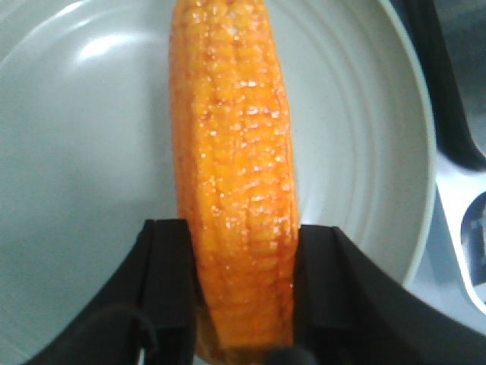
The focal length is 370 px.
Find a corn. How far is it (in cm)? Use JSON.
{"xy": [233, 163], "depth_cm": 10.1}
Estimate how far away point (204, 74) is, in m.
0.105
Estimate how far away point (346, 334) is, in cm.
8.0
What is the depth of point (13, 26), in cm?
13.8
